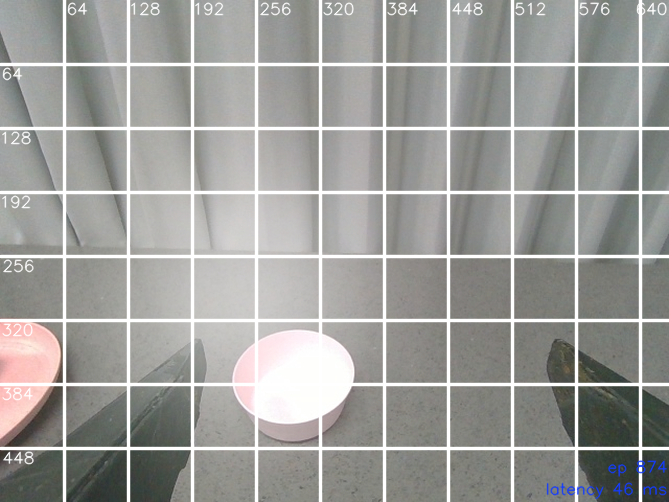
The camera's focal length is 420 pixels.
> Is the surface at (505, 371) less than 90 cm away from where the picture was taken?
yes
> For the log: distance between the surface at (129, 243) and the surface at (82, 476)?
74.7 cm
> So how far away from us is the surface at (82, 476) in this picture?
6.0 cm
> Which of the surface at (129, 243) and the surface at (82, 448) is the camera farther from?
the surface at (129, 243)
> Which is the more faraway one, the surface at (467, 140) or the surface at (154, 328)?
the surface at (467, 140)
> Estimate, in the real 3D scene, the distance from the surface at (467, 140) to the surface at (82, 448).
67.1 cm
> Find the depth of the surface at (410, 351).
51.0 cm
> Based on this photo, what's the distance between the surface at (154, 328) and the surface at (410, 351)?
33.3 cm
